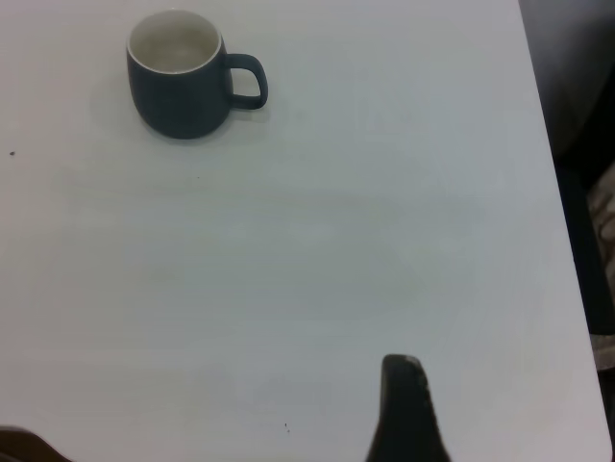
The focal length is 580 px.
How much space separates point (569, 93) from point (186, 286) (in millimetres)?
841

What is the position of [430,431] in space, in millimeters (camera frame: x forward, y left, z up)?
(96, -21, -32)

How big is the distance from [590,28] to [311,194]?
64.8cm

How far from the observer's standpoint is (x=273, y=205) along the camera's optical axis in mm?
536

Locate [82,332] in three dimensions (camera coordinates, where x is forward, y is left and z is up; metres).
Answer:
(0.468, 0.175, -0.077)

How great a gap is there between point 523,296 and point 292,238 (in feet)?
0.674

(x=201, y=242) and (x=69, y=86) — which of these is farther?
(x=69, y=86)

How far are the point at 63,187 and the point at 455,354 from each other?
1.220ft

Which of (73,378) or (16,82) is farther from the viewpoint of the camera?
(16,82)

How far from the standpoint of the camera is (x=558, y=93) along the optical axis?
1.041m

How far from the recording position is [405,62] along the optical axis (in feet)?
2.077

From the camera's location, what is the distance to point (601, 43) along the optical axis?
94.5 cm

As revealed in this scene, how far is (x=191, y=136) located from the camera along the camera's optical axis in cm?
56.2

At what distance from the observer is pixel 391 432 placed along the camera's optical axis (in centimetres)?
9.4

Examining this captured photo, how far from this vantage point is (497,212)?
0.547 meters

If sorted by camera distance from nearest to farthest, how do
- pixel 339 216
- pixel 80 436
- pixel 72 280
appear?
pixel 80 436 → pixel 72 280 → pixel 339 216

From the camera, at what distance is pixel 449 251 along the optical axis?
0.523 meters

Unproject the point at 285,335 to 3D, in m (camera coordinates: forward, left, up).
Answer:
(0.476, 0.013, -0.081)

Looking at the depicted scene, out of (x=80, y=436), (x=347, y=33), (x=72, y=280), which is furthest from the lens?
(x=347, y=33)

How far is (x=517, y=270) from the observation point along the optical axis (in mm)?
518

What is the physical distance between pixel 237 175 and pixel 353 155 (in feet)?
0.374

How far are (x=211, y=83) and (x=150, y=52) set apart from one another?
7.4 cm
